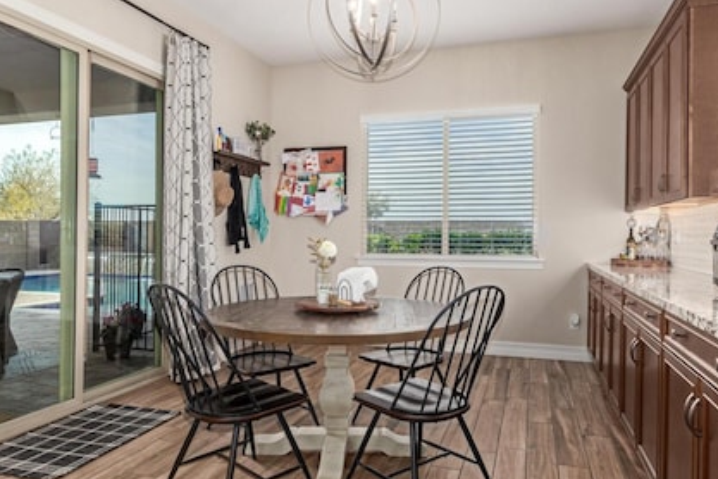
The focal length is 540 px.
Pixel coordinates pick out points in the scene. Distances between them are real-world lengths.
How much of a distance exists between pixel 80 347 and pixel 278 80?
3.43 metres

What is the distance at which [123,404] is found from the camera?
3.61m

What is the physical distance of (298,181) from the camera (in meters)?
5.63

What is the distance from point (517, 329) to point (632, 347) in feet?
7.83

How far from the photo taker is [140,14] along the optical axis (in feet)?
12.7

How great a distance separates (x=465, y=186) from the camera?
5149 millimetres

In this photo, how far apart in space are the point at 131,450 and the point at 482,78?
13.5ft

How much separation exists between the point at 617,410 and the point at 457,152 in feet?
9.15

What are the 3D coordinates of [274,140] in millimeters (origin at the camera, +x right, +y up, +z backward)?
(-889, 1055, -5734)

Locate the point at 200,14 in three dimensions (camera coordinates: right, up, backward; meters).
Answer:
(-1.31, 1.87, -4.47)

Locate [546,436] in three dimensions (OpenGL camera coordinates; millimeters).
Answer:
(1062, -1110, -3051)

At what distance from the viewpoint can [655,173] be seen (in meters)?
3.44

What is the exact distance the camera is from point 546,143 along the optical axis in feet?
15.9

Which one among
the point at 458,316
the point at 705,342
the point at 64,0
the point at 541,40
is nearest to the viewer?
the point at 705,342

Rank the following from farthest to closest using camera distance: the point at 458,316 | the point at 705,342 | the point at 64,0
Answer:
the point at 64,0, the point at 458,316, the point at 705,342

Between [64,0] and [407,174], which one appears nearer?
[64,0]

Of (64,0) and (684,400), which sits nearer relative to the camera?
(684,400)

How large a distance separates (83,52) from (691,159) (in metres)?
3.59

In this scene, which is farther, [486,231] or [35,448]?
[486,231]

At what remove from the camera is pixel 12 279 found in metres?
3.08

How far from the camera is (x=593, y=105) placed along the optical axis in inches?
185

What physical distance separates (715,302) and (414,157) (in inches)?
142

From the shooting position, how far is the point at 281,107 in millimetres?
5724
